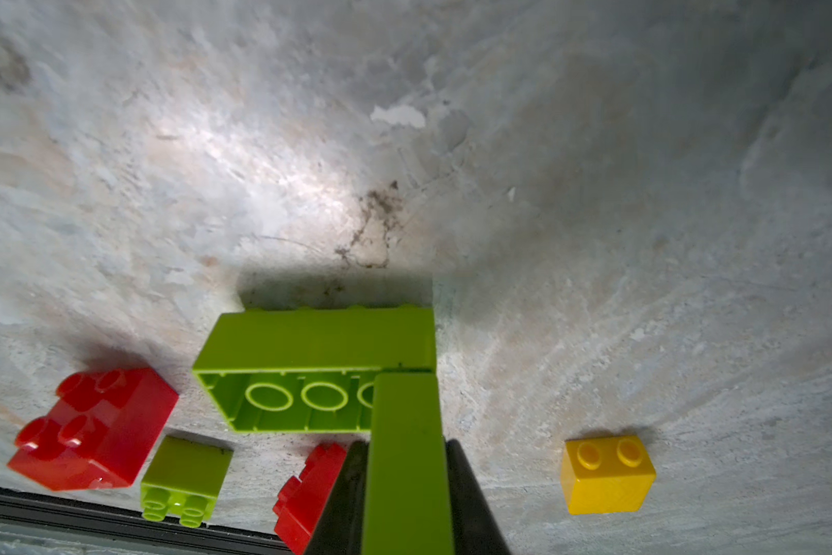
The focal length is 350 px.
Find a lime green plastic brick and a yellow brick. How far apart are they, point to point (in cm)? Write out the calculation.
Lime green plastic brick: pixel (185, 474), depth ≈ 15.7 cm
Yellow brick: pixel (608, 472), depth ≈ 14.8 cm
Difference across the image ≈ 18.6 cm
Depth difference = 15.7 − 14.8 = 0.9 cm
Straight-line distance = √(difference across the image² + depth difference²) = √(18.6² + 0.9²) = 18.6 cm
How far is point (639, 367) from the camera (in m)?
0.131
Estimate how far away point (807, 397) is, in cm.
14.5
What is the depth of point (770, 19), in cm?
6.5
